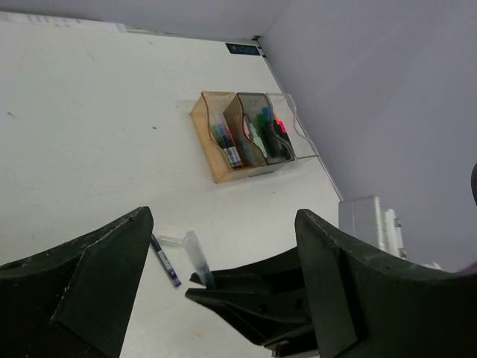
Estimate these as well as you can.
Counting only the direction the gripper points, the pen at pixel (165, 261) is ahead of the jaw tips by 10 centimeters.
To be in line with the pen at pixel (165, 261), the fingertips should slide 9 centimeters left.
